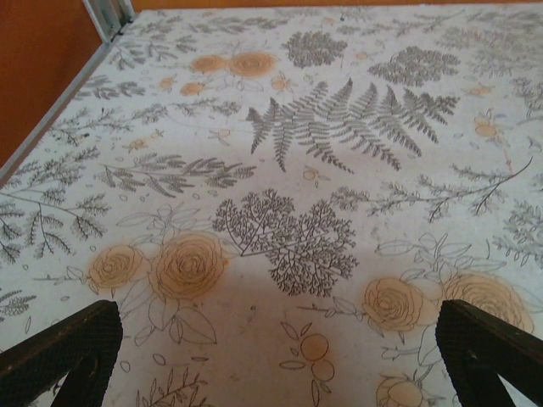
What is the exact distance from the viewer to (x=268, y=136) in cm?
23.5

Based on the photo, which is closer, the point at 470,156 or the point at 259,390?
the point at 259,390

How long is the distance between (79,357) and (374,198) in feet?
0.54

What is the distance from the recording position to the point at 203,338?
0.15m

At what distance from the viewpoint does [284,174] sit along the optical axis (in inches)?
8.37

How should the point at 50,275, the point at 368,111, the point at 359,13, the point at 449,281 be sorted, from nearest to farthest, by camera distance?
the point at 449,281
the point at 50,275
the point at 368,111
the point at 359,13

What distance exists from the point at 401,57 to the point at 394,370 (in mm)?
250

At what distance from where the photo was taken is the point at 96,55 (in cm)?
40.9

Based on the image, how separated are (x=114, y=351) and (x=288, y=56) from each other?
0.900ft

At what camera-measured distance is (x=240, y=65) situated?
0.29 meters

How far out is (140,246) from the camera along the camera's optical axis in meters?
0.19

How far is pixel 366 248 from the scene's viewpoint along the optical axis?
17.7 centimetres

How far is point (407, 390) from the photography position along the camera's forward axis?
136 millimetres

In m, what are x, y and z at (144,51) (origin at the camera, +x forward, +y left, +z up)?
(0.325, 0.126, 0.150)

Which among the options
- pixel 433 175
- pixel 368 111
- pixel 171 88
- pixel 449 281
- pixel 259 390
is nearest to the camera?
pixel 259 390

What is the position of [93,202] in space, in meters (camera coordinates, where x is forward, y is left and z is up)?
(0.212, 0.115, 0.000)

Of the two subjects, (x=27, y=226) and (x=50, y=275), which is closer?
(x=50, y=275)

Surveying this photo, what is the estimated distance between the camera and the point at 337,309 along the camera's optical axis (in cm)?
15.9

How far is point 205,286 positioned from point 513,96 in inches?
9.99

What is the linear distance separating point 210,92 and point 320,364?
0.22 m

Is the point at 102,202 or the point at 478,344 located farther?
the point at 102,202

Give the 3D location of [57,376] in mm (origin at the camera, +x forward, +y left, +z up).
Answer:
(71, 47, -38)

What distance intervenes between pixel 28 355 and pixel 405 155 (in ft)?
0.69
